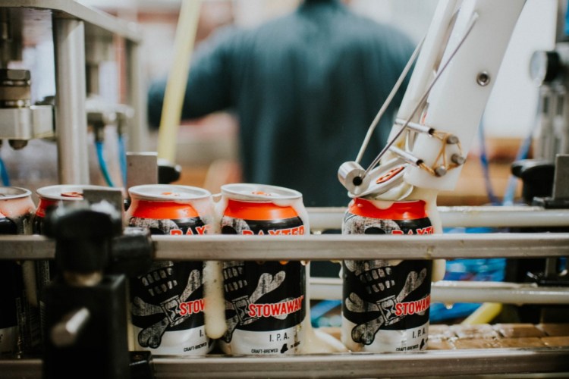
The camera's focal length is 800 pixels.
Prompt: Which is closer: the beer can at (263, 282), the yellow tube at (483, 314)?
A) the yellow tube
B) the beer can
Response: B)

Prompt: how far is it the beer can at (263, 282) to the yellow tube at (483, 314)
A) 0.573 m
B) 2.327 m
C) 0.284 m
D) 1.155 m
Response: C)

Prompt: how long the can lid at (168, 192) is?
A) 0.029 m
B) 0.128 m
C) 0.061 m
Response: C)

